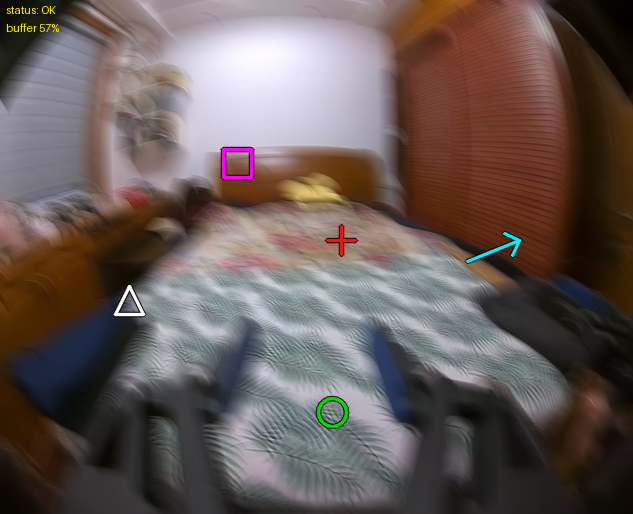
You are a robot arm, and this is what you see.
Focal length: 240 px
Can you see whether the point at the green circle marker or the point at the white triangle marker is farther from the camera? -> The point at the white triangle marker.
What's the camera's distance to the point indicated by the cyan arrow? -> Around 76.5 cm.
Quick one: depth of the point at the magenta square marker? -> Around 196.3 cm.
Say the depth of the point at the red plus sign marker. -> Around 127.7 cm.
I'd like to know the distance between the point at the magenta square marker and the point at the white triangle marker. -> Around 165.8 cm.
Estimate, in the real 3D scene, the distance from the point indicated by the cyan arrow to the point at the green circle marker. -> Around 101.4 cm.
